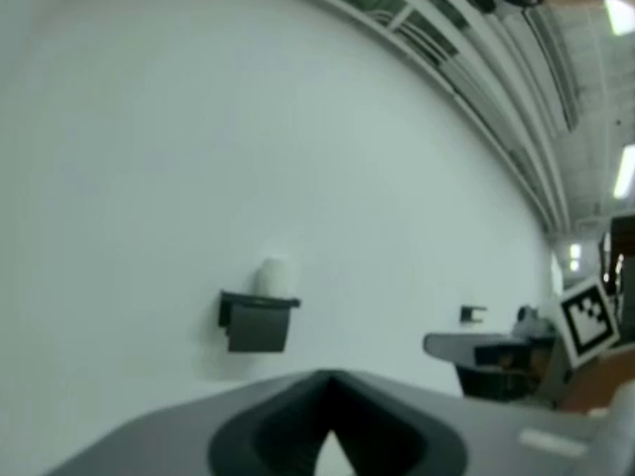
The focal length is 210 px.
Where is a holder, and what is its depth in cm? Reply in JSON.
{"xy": [259, 321], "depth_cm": 43.5}
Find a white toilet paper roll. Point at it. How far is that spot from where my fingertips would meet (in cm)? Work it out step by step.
Where the fingertips would meet: pixel (342, 362), depth ≈ 11.0 cm
White toilet paper roll: pixel (274, 276), depth ≈ 47.1 cm
Ahead = object depth − fingertip depth = 47.1 − 11.0 = 36.1 cm
Right of the fingertips ≈ -12.7 cm
Down from the fingertips ≈ -2.5 cm
Distance = √(ahead² + right² + down²) = √(36.1² + (-12.7)² + (-2.5)²) = 38.4 cm
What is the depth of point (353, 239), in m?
0.682
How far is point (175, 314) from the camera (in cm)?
42.6
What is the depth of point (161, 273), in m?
0.415
